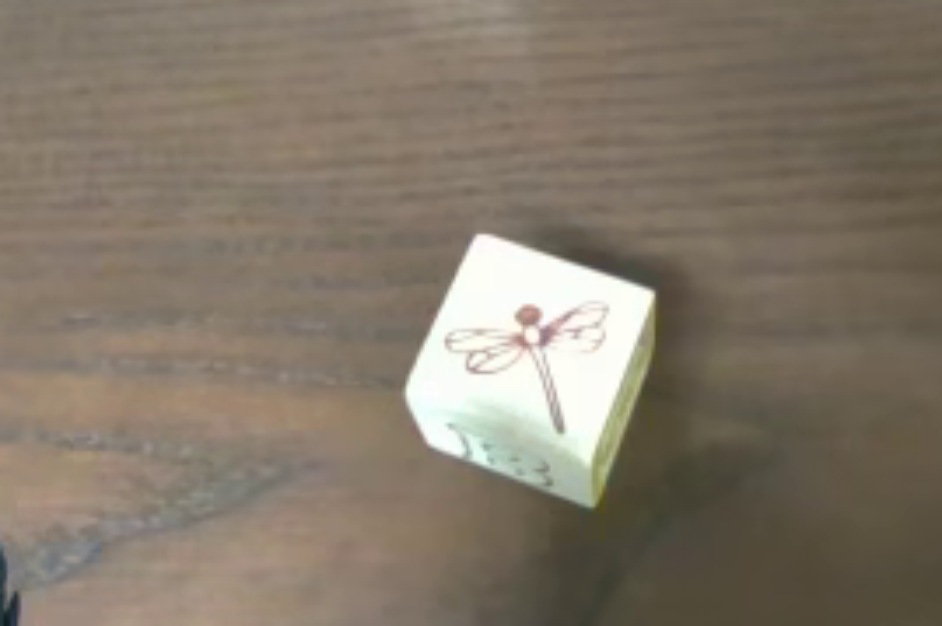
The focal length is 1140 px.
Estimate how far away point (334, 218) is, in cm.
22.0
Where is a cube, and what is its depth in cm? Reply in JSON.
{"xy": [530, 368], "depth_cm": 17.1}
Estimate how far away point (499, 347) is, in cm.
17.3
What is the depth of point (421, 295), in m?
0.210
